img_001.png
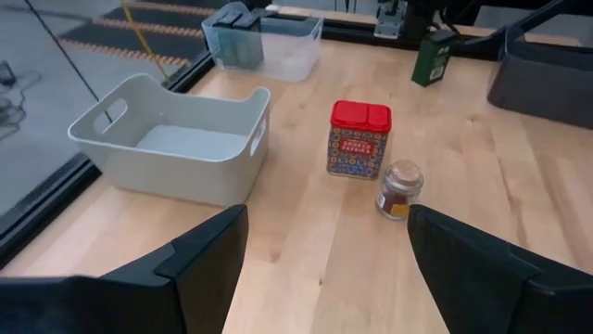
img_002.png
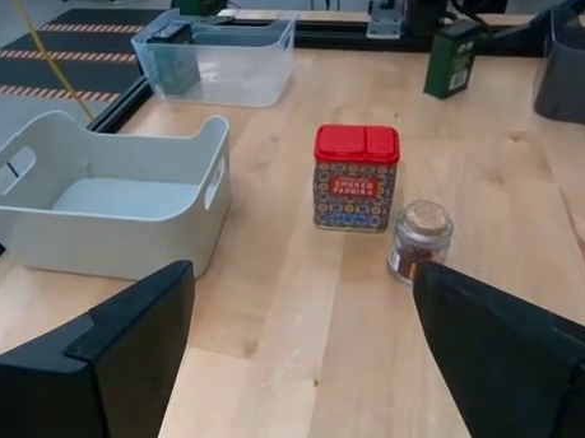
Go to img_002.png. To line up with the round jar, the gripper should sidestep right.
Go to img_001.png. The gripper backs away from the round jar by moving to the left.
